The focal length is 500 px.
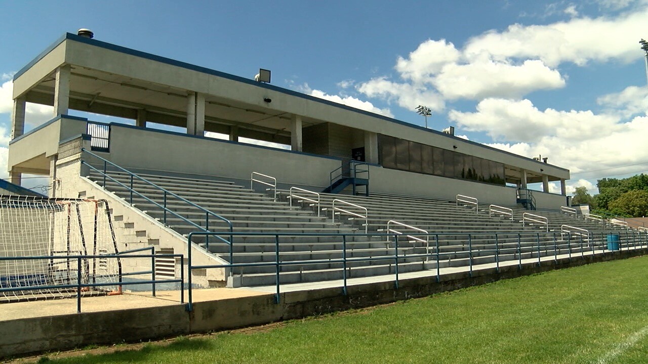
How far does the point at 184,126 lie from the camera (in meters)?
28.0

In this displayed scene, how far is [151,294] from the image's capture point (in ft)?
30.1

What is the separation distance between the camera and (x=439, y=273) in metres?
12.9

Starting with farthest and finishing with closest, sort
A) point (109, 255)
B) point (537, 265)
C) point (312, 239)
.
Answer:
point (537, 265) → point (312, 239) → point (109, 255)

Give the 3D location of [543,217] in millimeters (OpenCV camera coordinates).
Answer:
(12776, 2073, 29297)

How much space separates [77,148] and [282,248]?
7672mm

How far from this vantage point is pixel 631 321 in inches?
307

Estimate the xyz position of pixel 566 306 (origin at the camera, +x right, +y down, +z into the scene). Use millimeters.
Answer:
(4559, 2348, 9492)

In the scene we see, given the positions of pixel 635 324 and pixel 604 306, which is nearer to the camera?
pixel 635 324

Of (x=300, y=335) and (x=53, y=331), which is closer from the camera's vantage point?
(x=53, y=331)

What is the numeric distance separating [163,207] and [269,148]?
9.47 m

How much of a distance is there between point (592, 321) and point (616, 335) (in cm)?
112

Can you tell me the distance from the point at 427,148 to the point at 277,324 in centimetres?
2515

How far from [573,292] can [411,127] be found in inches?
811

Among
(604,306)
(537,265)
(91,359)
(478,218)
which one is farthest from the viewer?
(478,218)

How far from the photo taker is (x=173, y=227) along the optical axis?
1212cm

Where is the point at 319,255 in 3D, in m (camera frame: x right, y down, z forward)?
(-0.11, 1.90, 12.98)

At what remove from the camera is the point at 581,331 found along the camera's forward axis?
716 cm

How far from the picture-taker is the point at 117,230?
13.4m

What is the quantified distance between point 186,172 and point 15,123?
25.3 feet

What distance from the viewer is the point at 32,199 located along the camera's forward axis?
1326cm

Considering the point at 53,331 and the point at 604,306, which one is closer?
the point at 53,331

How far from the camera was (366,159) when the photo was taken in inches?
1099
